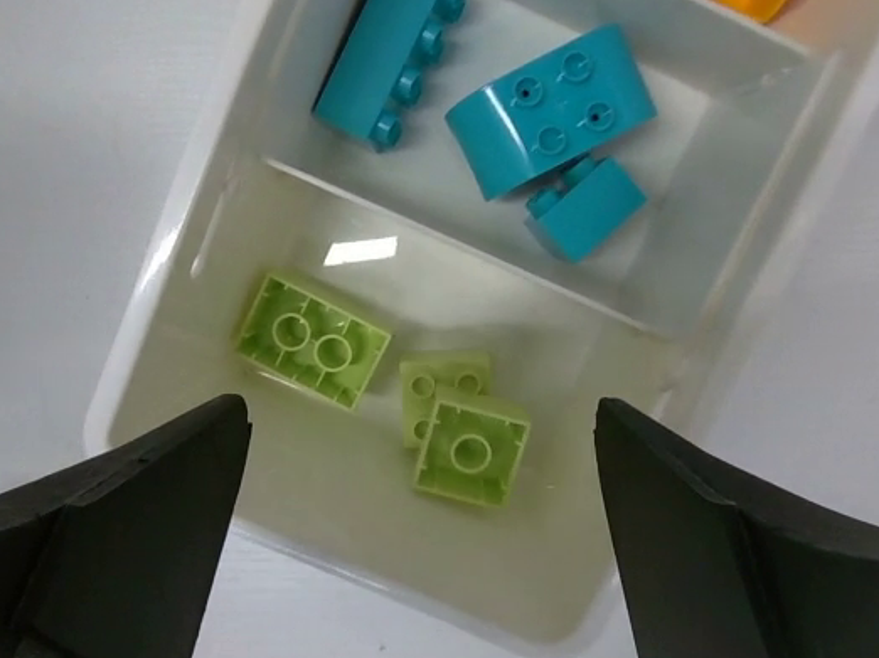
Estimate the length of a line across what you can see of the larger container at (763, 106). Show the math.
True size ≈ 14.1 cm
Edge pixels: (232, 42), (760, 312)
Size in pixels = sqrt((760 - 232)^2 + (312 - 42)^2) = 593 px
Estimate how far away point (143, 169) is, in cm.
24.5
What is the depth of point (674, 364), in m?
0.181
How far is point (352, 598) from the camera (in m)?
0.269
